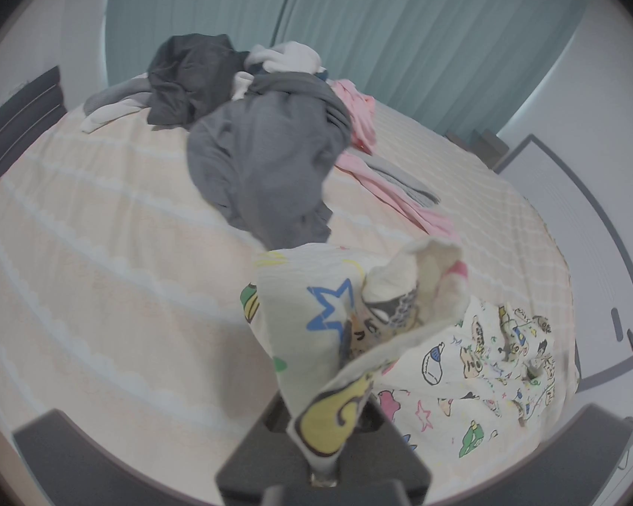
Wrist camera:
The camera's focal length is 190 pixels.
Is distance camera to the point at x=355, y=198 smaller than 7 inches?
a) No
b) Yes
a) No

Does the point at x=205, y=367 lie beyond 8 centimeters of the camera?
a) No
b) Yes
b) Yes

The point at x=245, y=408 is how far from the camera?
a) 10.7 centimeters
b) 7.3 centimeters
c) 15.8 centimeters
a) 10.7 centimeters

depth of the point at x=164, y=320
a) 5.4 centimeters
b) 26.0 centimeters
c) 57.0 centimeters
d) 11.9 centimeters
d) 11.9 centimeters

